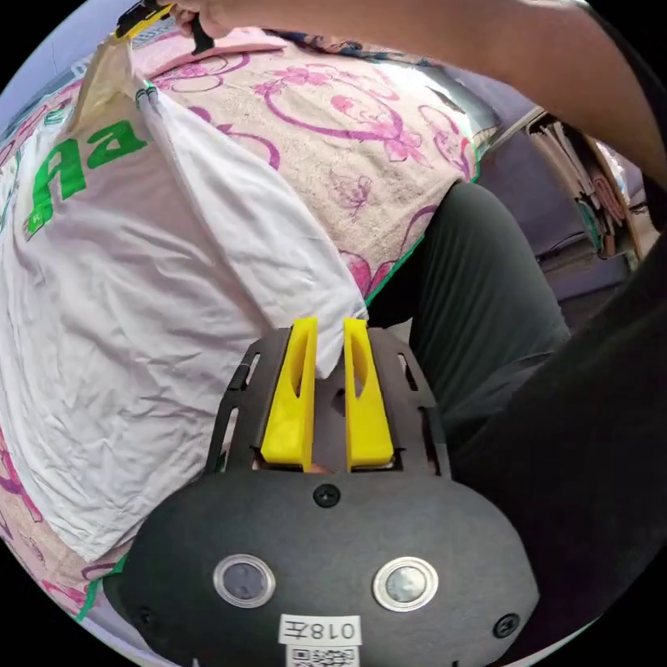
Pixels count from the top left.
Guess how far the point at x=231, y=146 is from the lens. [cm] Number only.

21.0

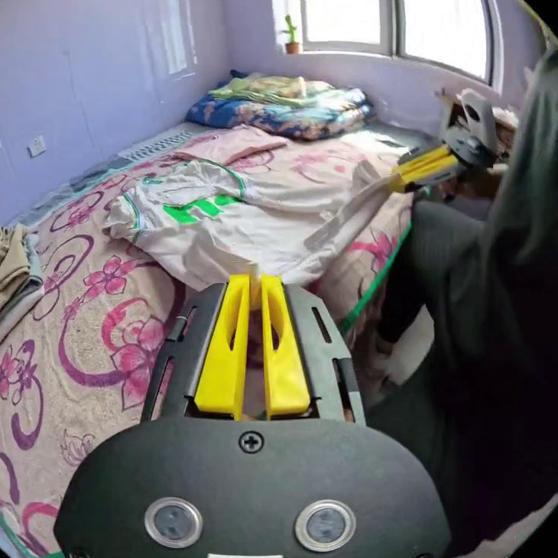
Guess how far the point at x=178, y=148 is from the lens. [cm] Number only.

102.6

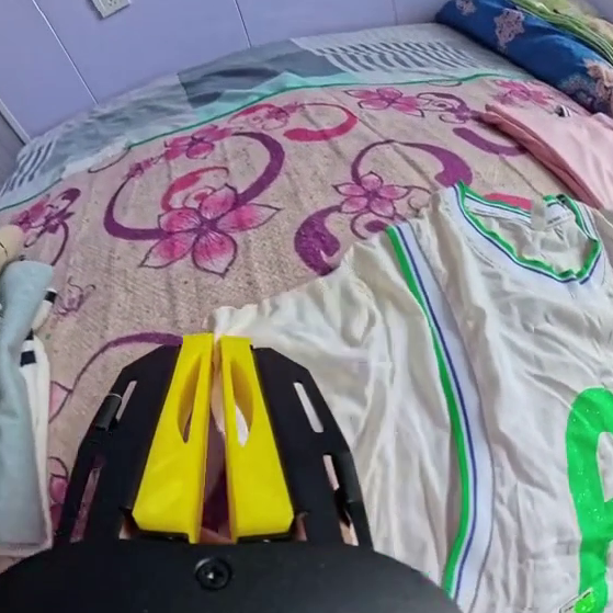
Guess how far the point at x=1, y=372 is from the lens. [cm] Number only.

17.0

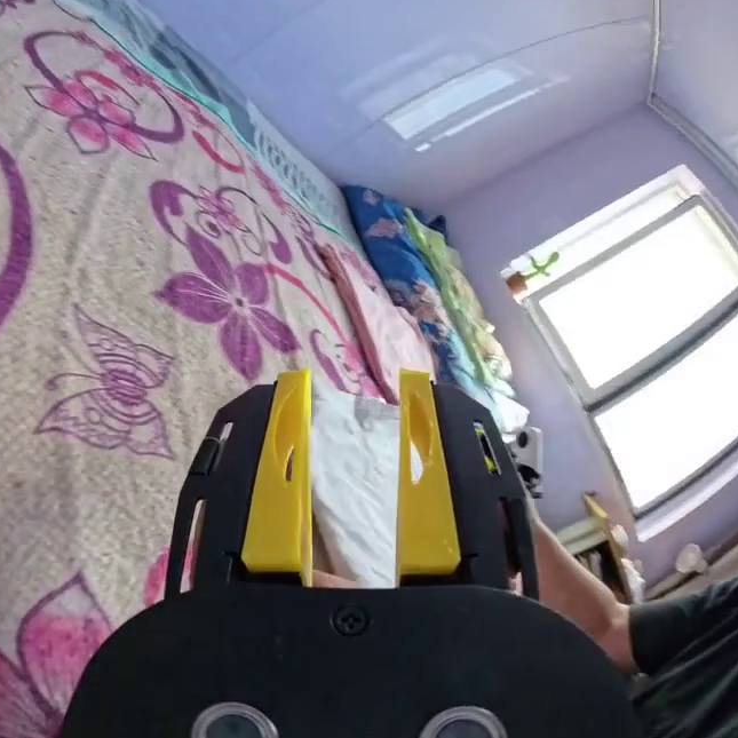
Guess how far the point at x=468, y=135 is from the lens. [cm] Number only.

151.6

